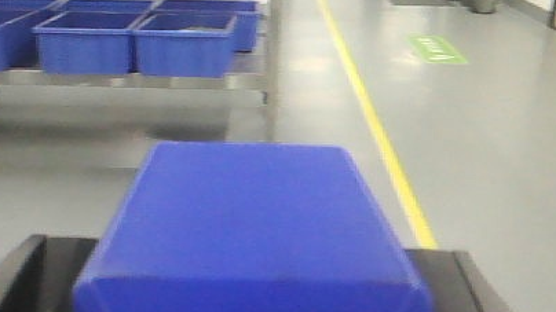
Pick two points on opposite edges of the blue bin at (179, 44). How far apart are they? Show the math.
Actual span ≈ 34.5 cm
Opposite edges: (136, 44), (233, 44)
Span in the image = 233 - 136 = 97 px
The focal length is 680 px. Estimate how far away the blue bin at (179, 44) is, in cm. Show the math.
Depth = focal length × actual span / span in the image = 680 × 34.5 / 97 = 241.9 cm
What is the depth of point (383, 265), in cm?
8.4
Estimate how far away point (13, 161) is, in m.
2.731
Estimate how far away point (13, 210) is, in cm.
233.6
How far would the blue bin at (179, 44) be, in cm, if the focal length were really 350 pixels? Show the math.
Depth = focal length × actual span / span in the image = 350 × 34.5 / 97 = 124.5 cm
